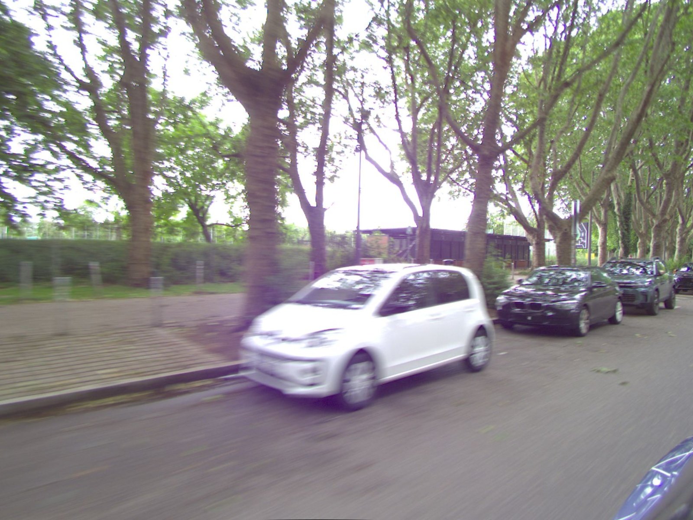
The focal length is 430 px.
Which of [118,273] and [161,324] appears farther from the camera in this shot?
[118,273]

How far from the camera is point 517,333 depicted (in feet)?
30.2

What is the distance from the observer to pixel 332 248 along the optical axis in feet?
64.8

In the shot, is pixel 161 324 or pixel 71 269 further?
pixel 71 269

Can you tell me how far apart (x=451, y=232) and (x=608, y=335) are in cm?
2889

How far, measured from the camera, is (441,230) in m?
34.6

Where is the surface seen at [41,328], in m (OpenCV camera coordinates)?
(-5.32, 1.15, 7.21)

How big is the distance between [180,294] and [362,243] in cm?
1060

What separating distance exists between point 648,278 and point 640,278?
0.20m

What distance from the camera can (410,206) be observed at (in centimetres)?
2354

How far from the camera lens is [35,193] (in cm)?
2385

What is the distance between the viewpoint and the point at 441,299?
18.5ft

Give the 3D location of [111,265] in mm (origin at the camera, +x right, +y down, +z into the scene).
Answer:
(-7583, 188, 13412)

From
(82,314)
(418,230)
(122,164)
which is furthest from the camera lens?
(418,230)

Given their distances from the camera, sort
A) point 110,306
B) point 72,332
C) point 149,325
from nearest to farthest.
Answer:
point 72,332
point 149,325
point 110,306

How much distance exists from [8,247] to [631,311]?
20051 mm

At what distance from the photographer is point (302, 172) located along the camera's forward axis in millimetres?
20135

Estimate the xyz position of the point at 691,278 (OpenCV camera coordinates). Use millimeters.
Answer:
(17292, 896, 22760)

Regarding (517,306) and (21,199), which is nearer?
(517,306)

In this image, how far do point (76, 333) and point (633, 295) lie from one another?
557 inches

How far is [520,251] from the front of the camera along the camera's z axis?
161 feet

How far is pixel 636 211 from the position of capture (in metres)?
54.1

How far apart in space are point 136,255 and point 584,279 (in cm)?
1223
